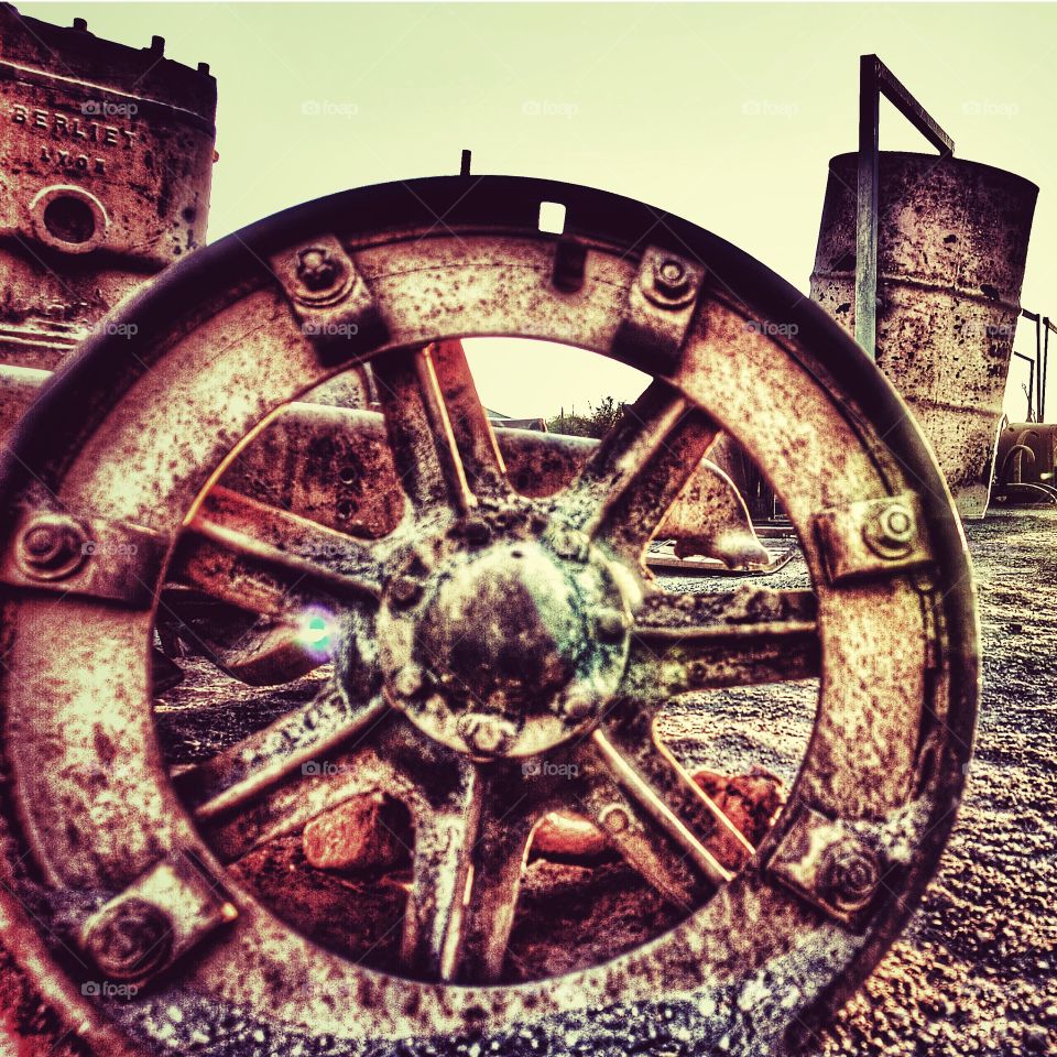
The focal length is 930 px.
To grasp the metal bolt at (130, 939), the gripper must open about 4.6 cm.
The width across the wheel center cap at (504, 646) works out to 15.4 cm.
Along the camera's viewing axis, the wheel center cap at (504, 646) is 56.8 cm out.
